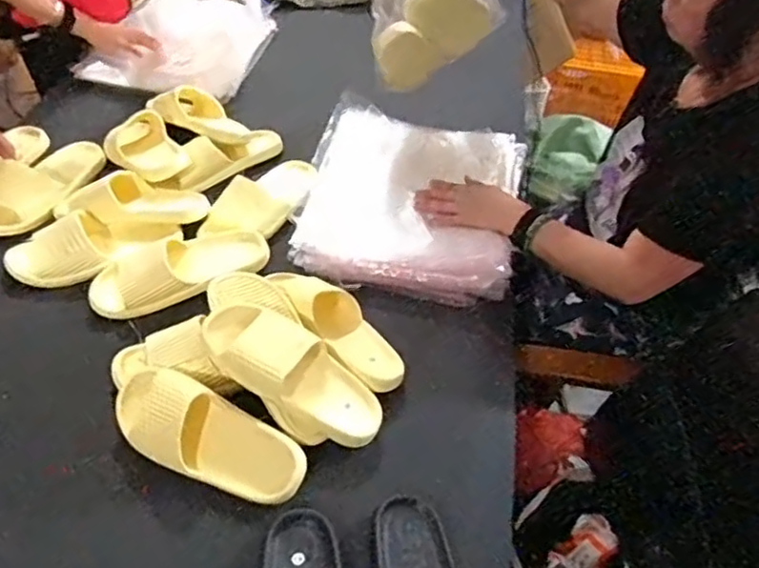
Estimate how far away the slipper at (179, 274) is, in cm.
96.1
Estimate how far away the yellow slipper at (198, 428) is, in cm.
77.7
